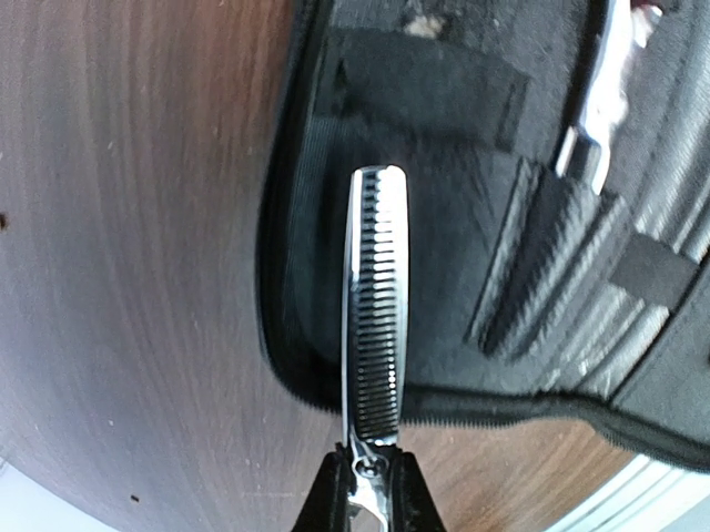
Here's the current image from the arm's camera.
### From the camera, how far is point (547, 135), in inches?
2.8

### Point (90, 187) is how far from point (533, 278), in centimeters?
13.9

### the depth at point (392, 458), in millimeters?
80

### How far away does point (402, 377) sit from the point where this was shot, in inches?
3.0

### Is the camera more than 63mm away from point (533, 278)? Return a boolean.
True

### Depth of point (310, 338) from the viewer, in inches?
4.0

